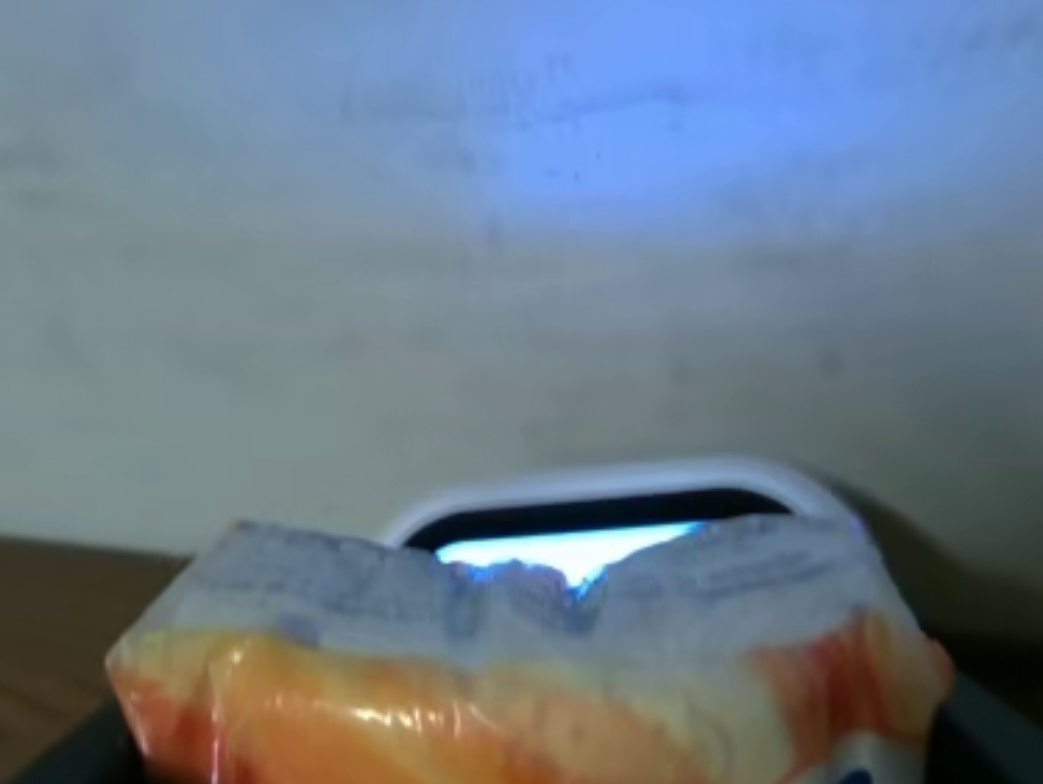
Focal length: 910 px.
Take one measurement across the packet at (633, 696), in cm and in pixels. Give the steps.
Physical size ~ 6.6 cm
Opposite edges: (118, 696), (943, 696)
Size in the image = 943 - 118 = 825 px
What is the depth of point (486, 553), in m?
0.15
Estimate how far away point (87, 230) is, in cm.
20.6
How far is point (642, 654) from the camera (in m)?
0.07
